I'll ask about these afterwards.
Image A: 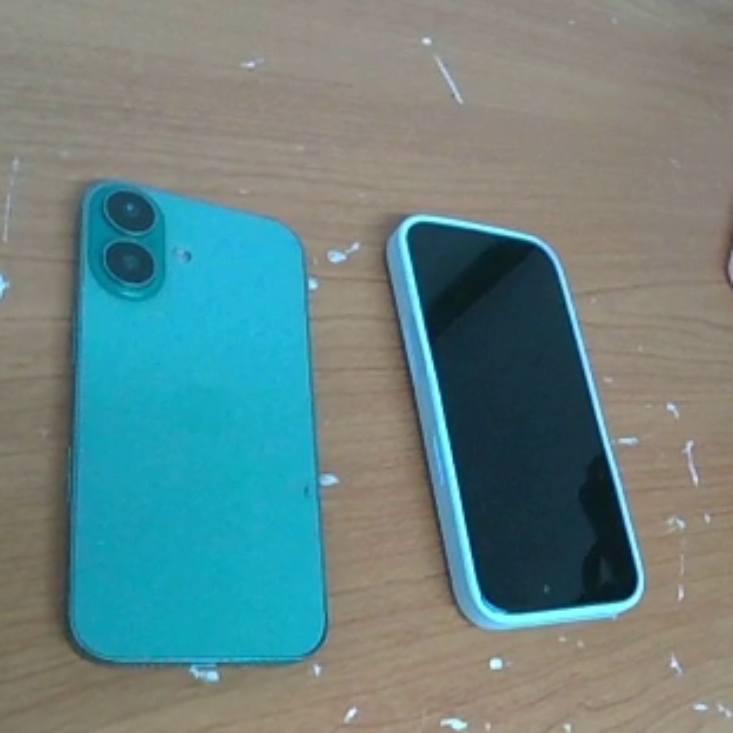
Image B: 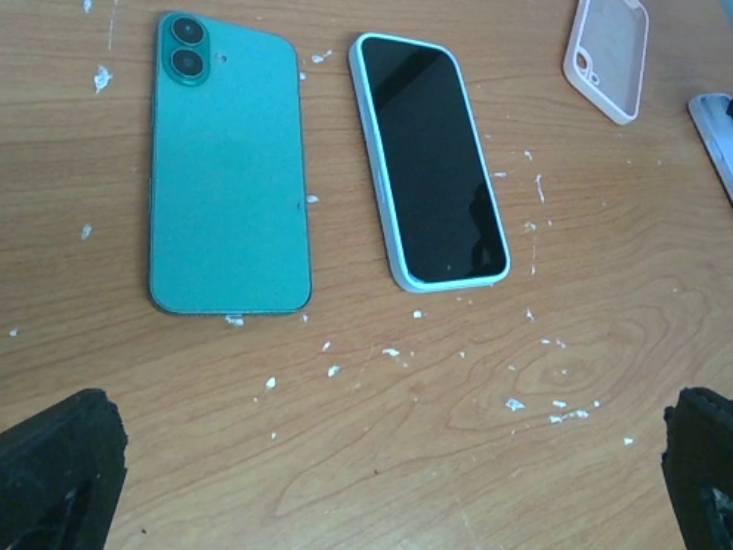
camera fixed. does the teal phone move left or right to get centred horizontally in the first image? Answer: right
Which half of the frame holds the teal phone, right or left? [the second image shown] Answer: left
